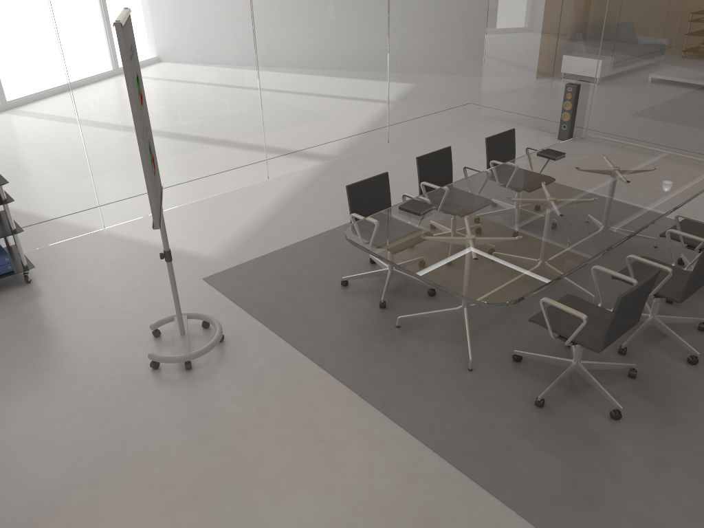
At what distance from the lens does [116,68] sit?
17.6 ft

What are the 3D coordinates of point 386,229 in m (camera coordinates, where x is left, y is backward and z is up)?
(-0.23, -3.98, 0.23)

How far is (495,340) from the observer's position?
4091mm

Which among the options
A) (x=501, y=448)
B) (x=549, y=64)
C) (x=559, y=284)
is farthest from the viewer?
(x=549, y=64)

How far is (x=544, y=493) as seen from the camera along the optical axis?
2.98 m

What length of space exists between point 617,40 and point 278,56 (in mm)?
3945

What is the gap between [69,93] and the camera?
5.19 m

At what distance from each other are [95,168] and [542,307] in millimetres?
4184

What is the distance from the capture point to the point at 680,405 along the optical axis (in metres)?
3.50

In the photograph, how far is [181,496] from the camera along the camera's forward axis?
3.02 meters

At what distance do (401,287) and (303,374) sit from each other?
4.05ft

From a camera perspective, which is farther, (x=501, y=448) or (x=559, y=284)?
(x=559, y=284)

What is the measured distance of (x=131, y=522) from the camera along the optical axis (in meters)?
2.89

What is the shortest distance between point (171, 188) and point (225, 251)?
48.6 inches

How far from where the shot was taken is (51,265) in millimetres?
5184

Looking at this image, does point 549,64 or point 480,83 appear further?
point 480,83

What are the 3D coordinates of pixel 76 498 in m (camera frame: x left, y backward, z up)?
(1.37, -3.02, -1.16)

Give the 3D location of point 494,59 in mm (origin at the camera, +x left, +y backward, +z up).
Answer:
(-1980, -8461, 2838)

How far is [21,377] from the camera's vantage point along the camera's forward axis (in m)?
3.87

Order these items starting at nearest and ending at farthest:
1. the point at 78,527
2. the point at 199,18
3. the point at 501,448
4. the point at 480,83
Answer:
1. the point at 78,527
2. the point at 501,448
3. the point at 199,18
4. the point at 480,83

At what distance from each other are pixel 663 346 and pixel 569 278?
0.97 meters

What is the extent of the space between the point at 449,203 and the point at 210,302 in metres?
1.93
